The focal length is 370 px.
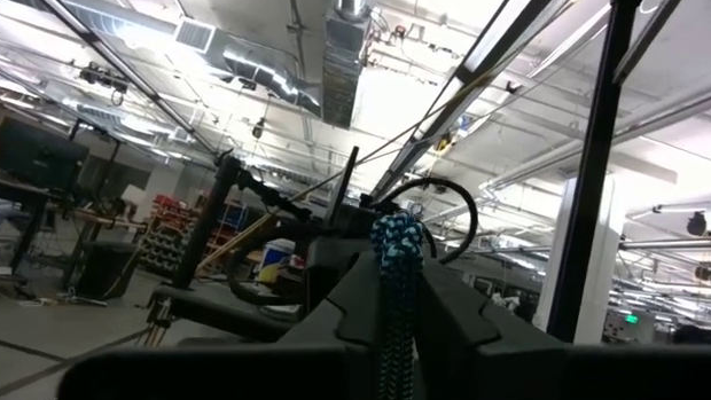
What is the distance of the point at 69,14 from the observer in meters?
3.56

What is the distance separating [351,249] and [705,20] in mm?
2735

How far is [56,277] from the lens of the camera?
144.56 inches

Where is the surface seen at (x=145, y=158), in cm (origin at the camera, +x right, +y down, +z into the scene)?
(-269.9, -53.0, 479.6)

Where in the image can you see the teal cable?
[396,285]

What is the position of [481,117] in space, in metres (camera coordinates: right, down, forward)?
(1.072, -0.703, 3.148)

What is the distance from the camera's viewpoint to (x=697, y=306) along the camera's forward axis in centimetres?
447.1

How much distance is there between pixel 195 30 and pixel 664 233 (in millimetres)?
5087

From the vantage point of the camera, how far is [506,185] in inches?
157.90

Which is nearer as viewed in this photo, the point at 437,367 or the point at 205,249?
the point at 437,367

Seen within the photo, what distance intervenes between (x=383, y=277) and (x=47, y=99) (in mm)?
6047

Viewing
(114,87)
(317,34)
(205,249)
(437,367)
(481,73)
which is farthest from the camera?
(114,87)

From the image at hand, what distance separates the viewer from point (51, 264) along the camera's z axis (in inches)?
144.49

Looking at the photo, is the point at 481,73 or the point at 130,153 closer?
the point at 481,73

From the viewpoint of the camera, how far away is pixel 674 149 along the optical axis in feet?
9.51

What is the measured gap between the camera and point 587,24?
7.142 ft

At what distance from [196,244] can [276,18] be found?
2545 millimetres

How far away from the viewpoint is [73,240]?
12.449 ft
